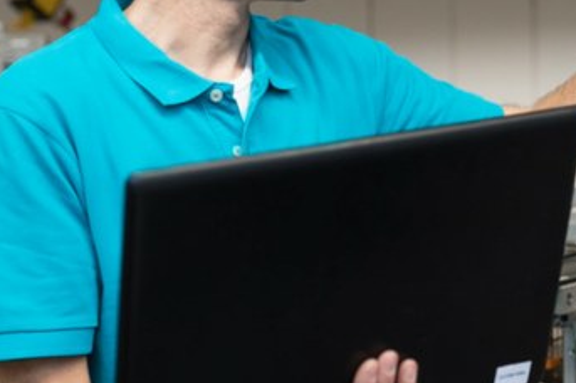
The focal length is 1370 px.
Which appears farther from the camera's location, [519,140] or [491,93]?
[491,93]

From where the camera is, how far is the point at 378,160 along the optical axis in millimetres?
1007

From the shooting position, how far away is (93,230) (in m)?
1.34

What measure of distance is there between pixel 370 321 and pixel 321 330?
44 mm

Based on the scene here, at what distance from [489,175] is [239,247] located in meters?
0.23

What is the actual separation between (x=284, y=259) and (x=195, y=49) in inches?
20.3

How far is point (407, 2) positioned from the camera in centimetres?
852

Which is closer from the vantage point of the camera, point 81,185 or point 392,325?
point 392,325

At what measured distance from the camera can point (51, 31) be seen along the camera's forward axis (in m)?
5.34

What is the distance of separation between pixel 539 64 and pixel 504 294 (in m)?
7.63

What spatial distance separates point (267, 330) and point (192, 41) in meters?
0.53

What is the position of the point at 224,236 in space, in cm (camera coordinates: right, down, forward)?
(-4, 3, 96)

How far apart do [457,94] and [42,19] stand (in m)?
3.75

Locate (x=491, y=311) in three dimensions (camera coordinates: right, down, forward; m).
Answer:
(0.17, 0.10, 1.12)

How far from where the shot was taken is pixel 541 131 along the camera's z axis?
1.10 m

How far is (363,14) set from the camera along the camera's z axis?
8512mm

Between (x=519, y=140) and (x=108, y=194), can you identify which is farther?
(x=108, y=194)

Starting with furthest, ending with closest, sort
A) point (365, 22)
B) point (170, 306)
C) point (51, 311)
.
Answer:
point (365, 22) → point (51, 311) → point (170, 306)

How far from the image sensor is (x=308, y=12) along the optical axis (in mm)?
8439

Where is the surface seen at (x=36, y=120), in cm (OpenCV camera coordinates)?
(-24, -7, 132)

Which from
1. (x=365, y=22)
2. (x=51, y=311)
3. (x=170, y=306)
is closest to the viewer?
(x=170, y=306)

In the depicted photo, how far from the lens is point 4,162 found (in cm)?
130

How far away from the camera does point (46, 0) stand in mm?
5151
